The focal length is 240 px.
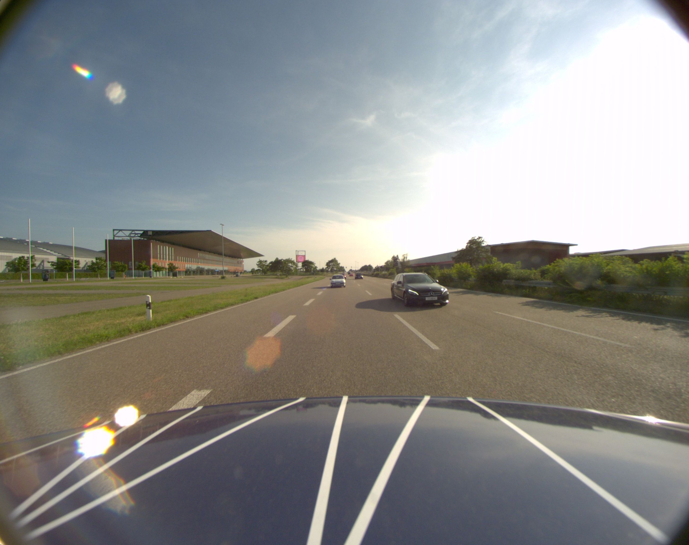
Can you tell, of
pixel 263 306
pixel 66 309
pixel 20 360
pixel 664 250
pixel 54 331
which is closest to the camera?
pixel 20 360

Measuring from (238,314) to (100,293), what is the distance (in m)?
29.7

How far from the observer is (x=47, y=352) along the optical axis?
19.1 feet

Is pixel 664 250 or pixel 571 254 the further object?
pixel 571 254

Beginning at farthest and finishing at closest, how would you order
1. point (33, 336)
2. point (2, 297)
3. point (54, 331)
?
point (2, 297), point (54, 331), point (33, 336)

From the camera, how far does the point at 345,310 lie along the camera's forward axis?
422 inches

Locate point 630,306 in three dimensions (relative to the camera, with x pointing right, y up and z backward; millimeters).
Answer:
(9852, -1090, -8368)

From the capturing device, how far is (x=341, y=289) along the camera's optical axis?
23.5 metres

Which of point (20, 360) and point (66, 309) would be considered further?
point (66, 309)

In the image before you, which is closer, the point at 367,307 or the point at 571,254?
the point at 367,307

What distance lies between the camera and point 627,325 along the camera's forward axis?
6.58m

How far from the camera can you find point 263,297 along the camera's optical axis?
58.5 ft

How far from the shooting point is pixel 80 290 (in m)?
32.0

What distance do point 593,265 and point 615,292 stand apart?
1.45 m

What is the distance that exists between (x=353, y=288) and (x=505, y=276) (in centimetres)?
1352

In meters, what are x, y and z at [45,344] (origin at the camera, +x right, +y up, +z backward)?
(-8.31, -1.91, -6.70)

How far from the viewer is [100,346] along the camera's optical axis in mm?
6054

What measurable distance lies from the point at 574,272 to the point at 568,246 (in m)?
82.4

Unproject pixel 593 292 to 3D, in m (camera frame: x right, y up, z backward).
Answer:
(10.22, -0.72, -9.97)

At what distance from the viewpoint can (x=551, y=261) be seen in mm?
77670

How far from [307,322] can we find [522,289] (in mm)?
13087

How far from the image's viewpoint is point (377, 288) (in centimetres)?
2331

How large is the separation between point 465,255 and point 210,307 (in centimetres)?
5962
